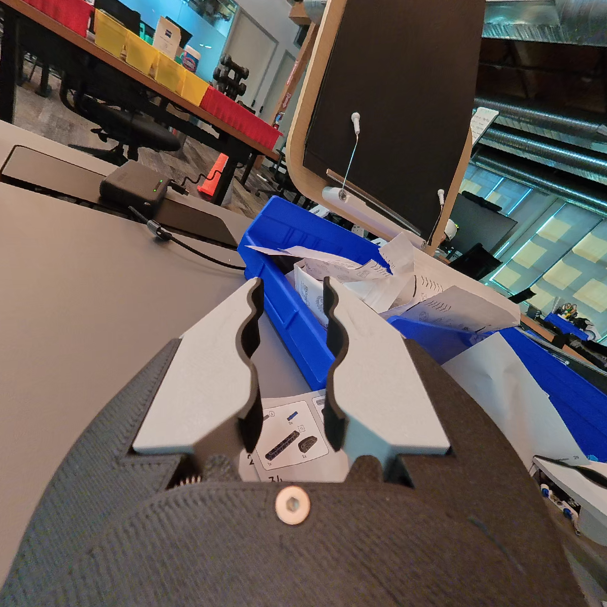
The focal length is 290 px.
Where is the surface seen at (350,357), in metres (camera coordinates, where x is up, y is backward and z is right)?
(-0.017, -0.087, 0.014)

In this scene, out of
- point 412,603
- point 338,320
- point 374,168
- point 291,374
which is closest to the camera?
point 412,603

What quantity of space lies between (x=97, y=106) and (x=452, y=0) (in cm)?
198.5

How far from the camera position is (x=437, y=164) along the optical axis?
0.461 meters

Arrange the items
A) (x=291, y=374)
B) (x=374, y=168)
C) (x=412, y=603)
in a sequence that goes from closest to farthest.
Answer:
(x=412, y=603) → (x=291, y=374) → (x=374, y=168)

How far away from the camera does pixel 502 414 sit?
266 mm

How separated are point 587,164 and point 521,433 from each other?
237.83 inches

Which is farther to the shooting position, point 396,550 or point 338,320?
point 338,320

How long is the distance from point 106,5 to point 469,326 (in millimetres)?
2438

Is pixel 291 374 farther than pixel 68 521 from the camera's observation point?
Yes

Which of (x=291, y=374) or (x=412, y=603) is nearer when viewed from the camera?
(x=412, y=603)

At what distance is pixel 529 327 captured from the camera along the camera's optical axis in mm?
1606

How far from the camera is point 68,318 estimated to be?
0.595 ft

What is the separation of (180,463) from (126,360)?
0.488 ft

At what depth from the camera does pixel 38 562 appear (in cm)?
4.4

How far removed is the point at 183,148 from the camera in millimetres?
4209

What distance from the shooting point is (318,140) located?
330mm

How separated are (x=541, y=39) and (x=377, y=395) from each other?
393.4 cm

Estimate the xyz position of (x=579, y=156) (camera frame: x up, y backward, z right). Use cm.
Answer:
(213.2, -431.5, 402.3)

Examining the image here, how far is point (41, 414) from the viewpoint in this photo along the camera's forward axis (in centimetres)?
13.2

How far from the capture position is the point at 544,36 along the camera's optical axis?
8.240ft

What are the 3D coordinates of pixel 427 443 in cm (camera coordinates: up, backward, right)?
(-3.2, -6.4, 2.8)

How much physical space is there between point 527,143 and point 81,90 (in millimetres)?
6026
